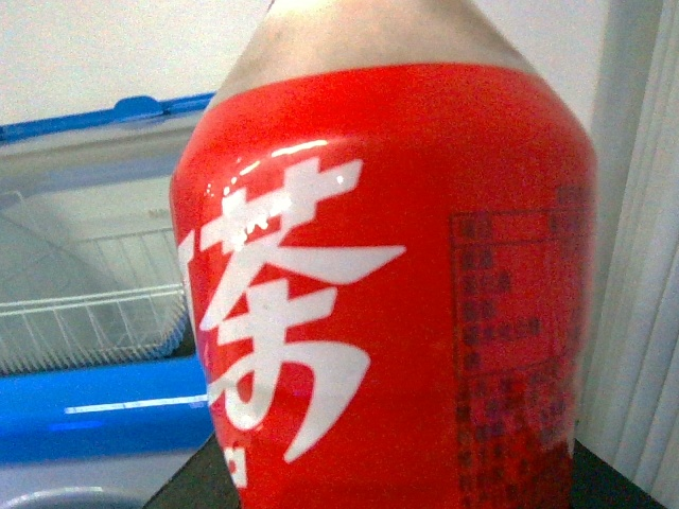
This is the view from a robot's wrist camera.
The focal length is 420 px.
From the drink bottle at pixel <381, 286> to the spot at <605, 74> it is 0.647 m.
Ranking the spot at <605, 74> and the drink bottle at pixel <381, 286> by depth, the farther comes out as the spot at <605, 74>.
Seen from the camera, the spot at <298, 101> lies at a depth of 0.058 m.
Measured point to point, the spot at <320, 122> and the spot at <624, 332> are 0.678 m apart.
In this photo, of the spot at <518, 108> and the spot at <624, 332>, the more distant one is the spot at <624, 332>.
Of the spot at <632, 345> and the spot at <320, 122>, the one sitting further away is the spot at <632, 345>.
